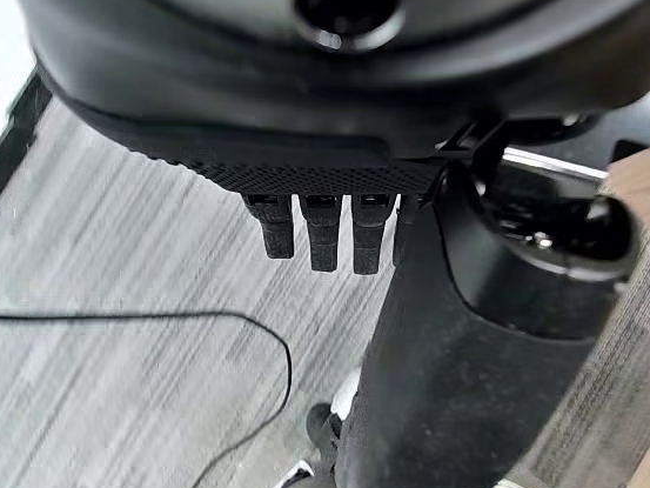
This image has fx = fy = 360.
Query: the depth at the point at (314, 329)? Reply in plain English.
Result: The estimated depth of the point at (314, 329) from the camera is 597 mm.
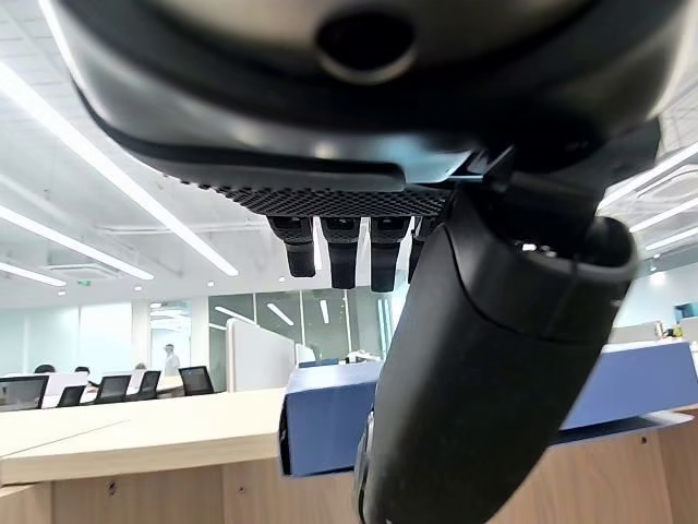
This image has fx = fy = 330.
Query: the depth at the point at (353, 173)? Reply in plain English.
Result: The estimated depth of the point at (353, 173) from the camera is 62 mm.
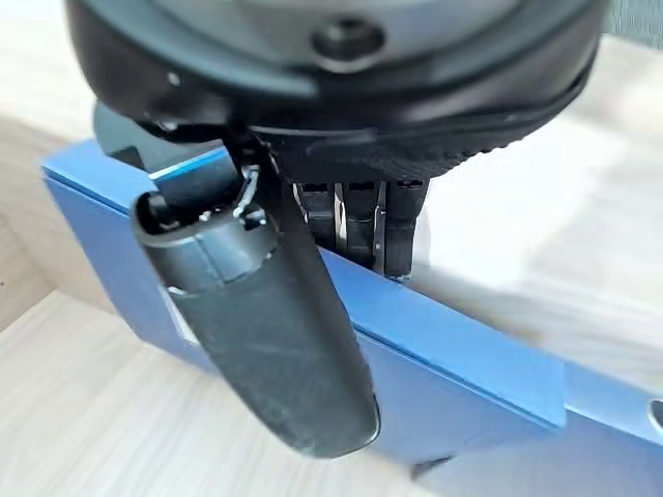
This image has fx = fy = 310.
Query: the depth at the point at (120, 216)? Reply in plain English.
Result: The estimated depth of the point at (120, 216) from the camera is 143 mm.
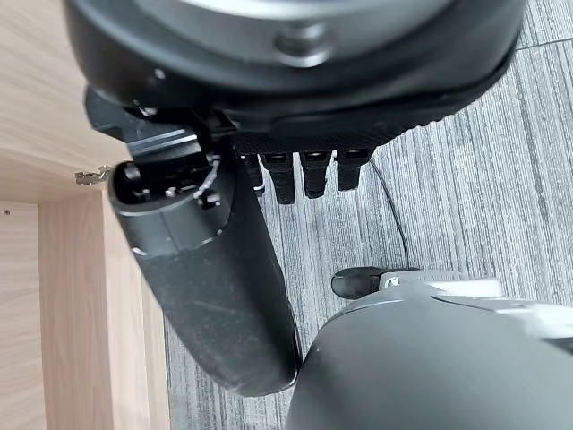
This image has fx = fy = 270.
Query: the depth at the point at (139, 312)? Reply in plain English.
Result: The estimated depth of the point at (139, 312) from the camera is 621 mm.
